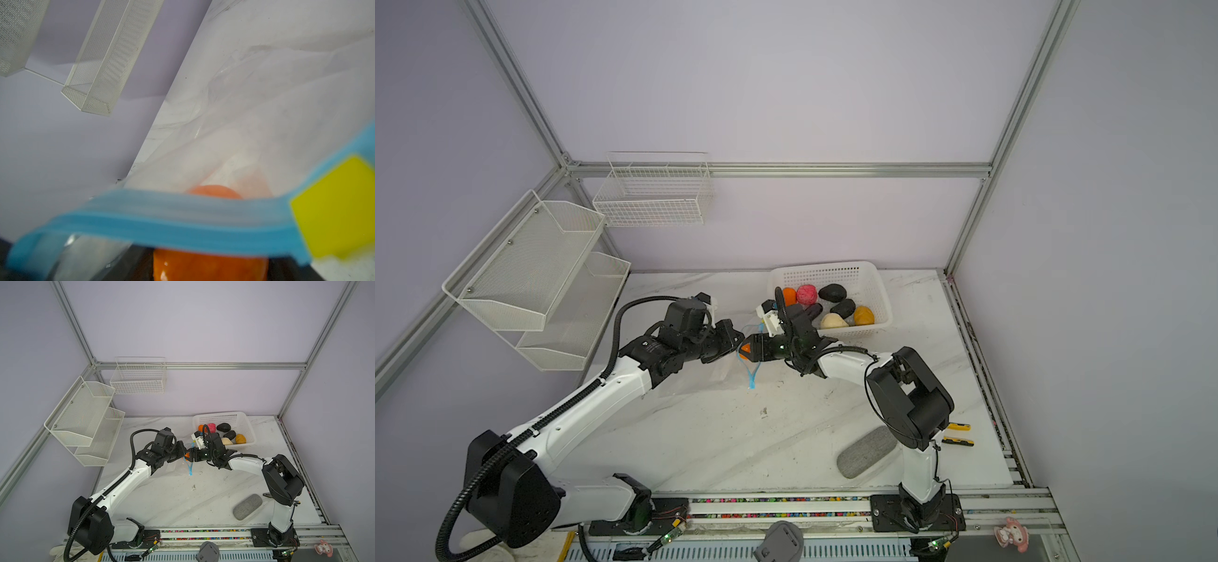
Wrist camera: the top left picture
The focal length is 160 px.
Input: Which way, and how far, should the hand shift sideways to be centered on the zipper near [158, 226], in cm? Number only. Positive means right.
Output: -2.3
Input: Tell the distance of the fingers tips to the orange near [206, 265]. Measure in cm. Number only.
Output: 3.0
Input: depth from camera for the zipper near [158, 226]
Measure in cm. Number only.
Output: 7.3
